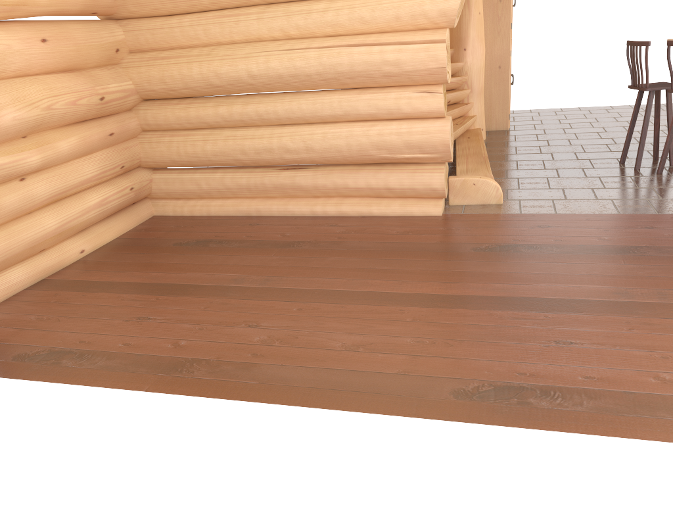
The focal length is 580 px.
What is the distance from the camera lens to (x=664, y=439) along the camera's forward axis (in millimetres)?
2448

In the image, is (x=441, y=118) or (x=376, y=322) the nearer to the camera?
(x=376, y=322)

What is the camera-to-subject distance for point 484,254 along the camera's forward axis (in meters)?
4.48

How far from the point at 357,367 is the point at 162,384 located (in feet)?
3.48

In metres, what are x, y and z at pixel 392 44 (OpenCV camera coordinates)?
(0.49, -1.80, 5.05)

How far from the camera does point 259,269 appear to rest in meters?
4.58

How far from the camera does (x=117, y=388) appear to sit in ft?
10.4

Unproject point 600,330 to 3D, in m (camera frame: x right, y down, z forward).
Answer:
(1.50, 0.44, 3.30)

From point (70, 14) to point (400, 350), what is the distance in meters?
4.24

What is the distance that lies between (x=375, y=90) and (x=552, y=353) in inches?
120

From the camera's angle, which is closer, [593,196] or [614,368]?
[614,368]

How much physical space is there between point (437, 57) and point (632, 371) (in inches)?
121

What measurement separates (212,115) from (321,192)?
4.27 feet

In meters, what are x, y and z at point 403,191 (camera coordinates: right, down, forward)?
(0.63, -0.58, 5.47)

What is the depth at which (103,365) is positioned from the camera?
3.40 metres

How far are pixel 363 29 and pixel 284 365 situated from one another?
10.8ft

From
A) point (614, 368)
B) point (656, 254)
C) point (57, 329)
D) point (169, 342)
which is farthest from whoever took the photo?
point (656, 254)

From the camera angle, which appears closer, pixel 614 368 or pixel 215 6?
pixel 614 368

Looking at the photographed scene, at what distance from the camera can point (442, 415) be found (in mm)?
2713

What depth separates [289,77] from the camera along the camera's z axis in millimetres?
5294

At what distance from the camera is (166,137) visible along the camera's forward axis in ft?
19.5

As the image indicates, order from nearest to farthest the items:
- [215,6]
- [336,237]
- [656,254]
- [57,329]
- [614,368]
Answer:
[614,368]
[57,329]
[656,254]
[336,237]
[215,6]

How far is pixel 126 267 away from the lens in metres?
4.86
